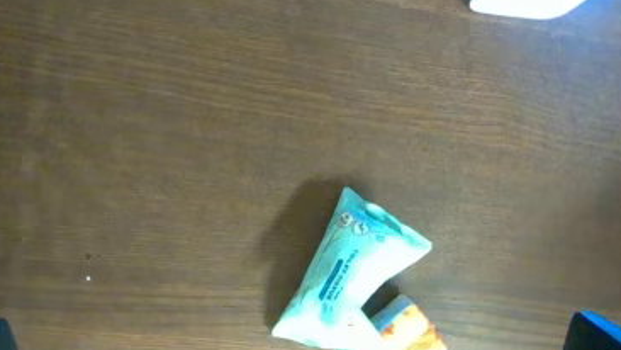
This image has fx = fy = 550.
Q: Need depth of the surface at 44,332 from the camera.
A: Approximately 15.8 inches.
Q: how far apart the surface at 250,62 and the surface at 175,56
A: Approximately 2.3 inches.
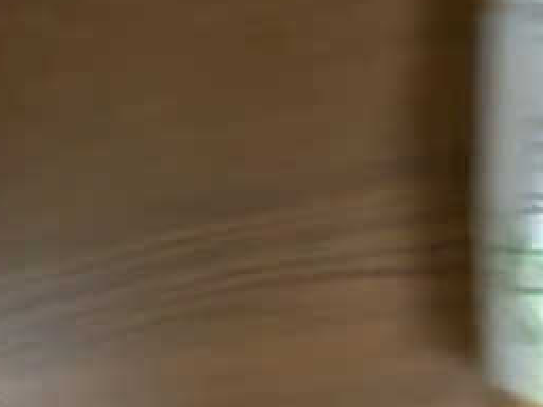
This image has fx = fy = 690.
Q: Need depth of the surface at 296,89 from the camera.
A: Approximately 8.4 inches.
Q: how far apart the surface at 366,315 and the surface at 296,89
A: Approximately 3.5 inches.
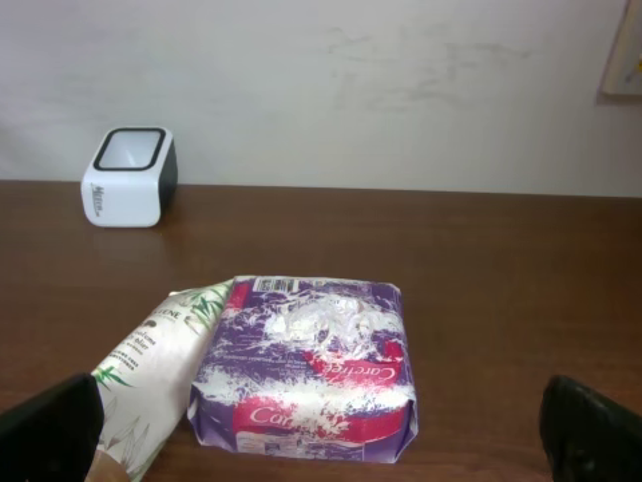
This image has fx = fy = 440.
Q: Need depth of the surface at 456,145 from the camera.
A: Approximately 23.4 inches.
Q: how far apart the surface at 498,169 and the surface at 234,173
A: Approximately 14.7 inches.
